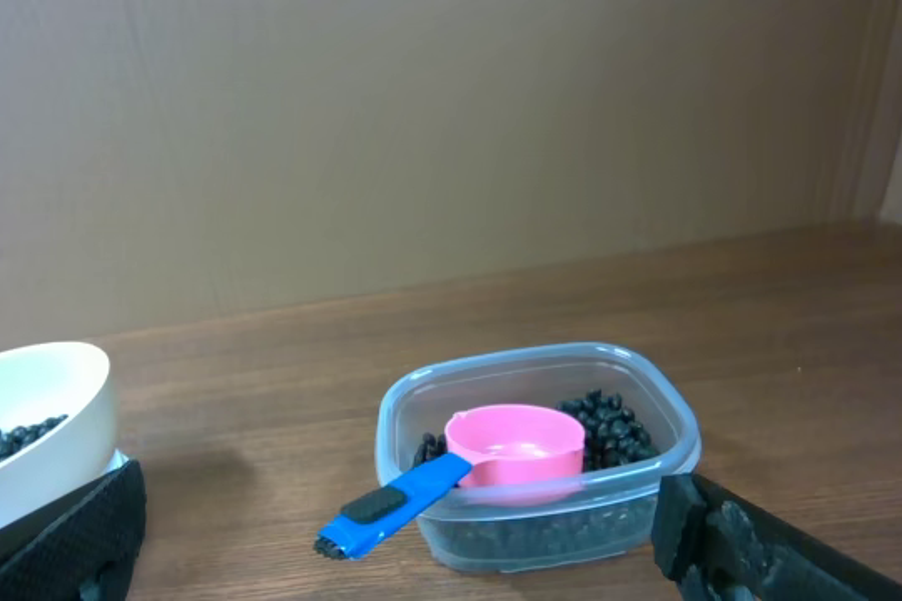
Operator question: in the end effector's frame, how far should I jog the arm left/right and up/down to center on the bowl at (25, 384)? 28.2 cm left, then 14.9 cm down
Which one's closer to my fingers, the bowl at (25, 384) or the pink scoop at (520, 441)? the pink scoop
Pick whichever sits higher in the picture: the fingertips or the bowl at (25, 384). the bowl at (25, 384)
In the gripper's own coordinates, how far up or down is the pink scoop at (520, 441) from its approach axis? 13.5 cm down
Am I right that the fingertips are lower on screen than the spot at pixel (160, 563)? no
